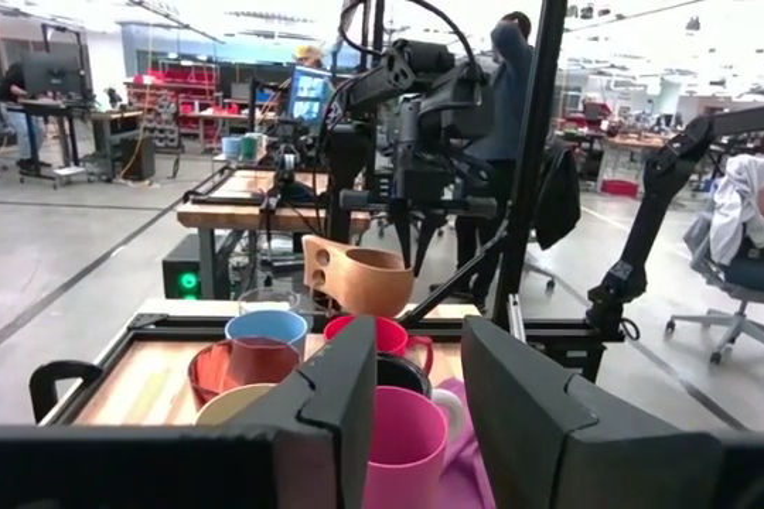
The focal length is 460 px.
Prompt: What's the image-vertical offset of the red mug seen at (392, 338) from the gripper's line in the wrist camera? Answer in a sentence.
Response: It's 0.182 metres down.

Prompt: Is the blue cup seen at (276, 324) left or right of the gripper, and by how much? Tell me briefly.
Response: Should be 0.122 metres left.

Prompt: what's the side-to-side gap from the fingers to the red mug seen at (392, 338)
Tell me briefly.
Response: About 0.003 metres left.

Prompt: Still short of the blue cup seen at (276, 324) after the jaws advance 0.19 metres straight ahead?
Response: yep

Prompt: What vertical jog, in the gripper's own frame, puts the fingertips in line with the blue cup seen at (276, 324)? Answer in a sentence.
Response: It's 0.168 metres down.

